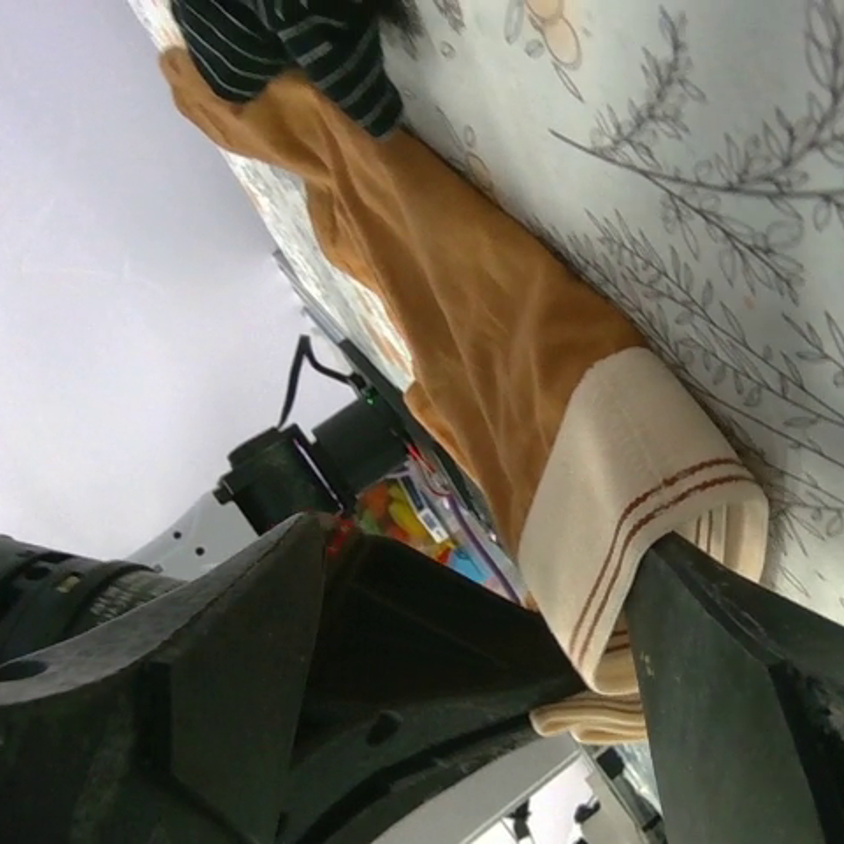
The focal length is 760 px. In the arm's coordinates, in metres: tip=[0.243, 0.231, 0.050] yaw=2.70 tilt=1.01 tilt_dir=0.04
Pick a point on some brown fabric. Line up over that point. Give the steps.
Brown fabric: pixel (507, 326)
Going straight down, the gripper lands at: (560, 460)
Error right in the image ≈ -0.032 m
Error up in the image ≈ -0.009 m (measured parallel to the ground, though from here the point appears above the landing spot)
Image right, in the arm's axes = (cos(yaw), sin(yaw)) = (cos(2.70), sin(2.70)) = (-0.904, 0.427)
Image up, in the arm's axes = (-sin(yaw), cos(yaw)) = (-0.427, -0.904)
Move = error right * image right + error up * image up = -0.032 * (-0.904, 0.427) + (-0.009) * (-0.427, -0.904) = (0.033, -0.006) m
Target = tip + move = (0.243, 0.231) + (0.033, -0.006) = (0.276, 0.225) m
Length of the move = sqrt(0.033^2 + (-0.006)^2) = 0.034 m
Already lined up (within 0.02 m)? 0.034 >= 0.02, so no
